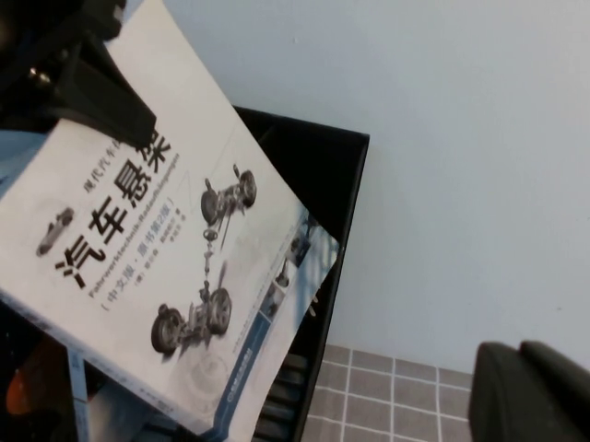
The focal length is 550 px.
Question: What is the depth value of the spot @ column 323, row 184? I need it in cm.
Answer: I'd say 50.1 centimeters.

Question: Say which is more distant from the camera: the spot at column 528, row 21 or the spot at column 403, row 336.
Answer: The spot at column 403, row 336 lies farther out.

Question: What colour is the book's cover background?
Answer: The book's cover background is mostly white.

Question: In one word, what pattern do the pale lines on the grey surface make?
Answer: Grid

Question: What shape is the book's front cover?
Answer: The book's front cover is rectangular.

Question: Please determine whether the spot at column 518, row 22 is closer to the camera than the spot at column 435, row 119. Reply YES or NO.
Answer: YES

